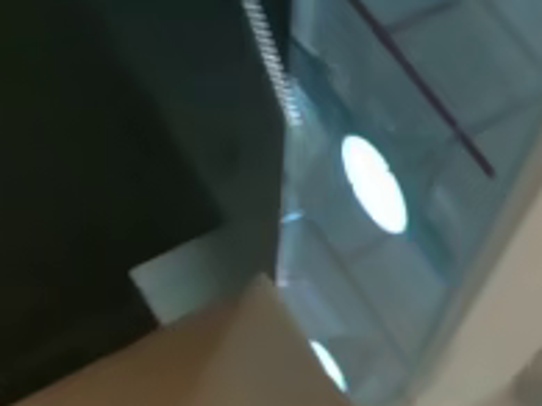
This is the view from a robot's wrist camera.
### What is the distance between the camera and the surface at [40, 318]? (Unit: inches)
About 40.8 inches from the camera.

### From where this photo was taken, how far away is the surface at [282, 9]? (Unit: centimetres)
Its depth is about 81.5 centimetres.

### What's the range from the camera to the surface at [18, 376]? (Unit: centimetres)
That's 108.5 centimetres.

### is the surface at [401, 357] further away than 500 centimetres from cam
no

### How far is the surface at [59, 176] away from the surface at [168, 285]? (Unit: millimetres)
It's about 330 millimetres.

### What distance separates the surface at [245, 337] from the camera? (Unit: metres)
The depth is 1.117 metres.

